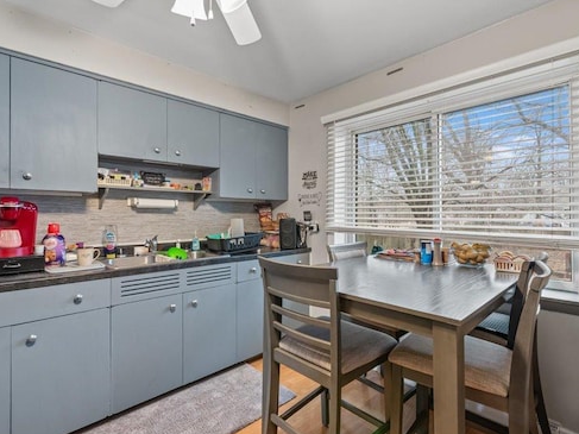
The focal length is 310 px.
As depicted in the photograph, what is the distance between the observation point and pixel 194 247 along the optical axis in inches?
107

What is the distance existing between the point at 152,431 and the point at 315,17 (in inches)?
104

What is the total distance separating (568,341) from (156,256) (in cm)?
270

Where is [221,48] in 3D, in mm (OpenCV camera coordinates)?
(-498, -1233, 2211)

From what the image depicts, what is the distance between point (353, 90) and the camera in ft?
9.02

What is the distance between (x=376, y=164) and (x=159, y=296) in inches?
79.4

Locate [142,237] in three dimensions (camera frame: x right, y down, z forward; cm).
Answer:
(-124, 17, 252)

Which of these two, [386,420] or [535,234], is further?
[535,234]

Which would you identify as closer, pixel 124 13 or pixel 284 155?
pixel 124 13

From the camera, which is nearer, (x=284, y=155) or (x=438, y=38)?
(x=438, y=38)

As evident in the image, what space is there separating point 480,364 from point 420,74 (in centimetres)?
199

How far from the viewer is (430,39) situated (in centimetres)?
213

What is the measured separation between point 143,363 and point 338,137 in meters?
2.41

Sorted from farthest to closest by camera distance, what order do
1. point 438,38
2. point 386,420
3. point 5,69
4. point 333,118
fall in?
point 333,118, point 438,38, point 5,69, point 386,420

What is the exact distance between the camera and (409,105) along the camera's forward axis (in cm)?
237

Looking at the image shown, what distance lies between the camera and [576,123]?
1.69 meters

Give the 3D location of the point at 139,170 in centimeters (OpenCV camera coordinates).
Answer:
(-125, -39, 252)

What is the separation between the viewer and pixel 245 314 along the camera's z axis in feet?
8.23

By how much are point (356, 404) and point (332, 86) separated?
2614 mm

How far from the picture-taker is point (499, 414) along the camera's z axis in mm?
1890

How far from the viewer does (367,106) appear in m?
2.58

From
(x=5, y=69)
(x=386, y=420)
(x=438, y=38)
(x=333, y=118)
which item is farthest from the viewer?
(x=333, y=118)

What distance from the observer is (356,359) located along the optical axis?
4.22 feet
